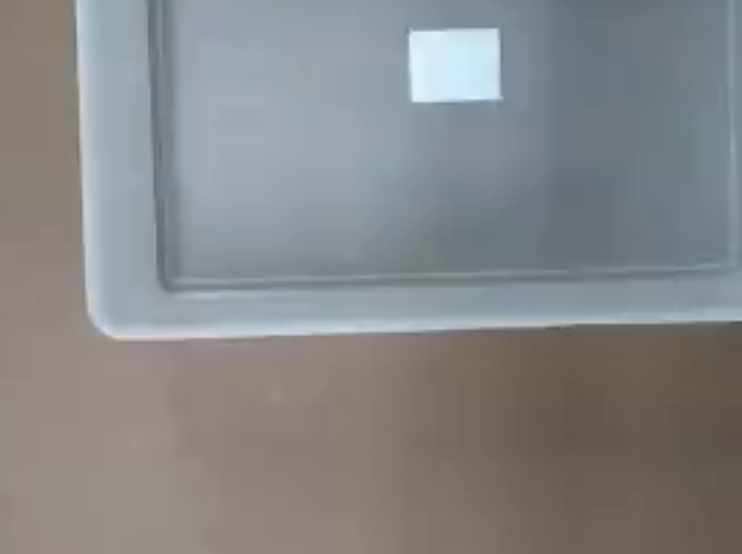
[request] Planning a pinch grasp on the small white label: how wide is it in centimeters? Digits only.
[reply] 4.5
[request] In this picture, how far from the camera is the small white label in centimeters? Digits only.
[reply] 56.1
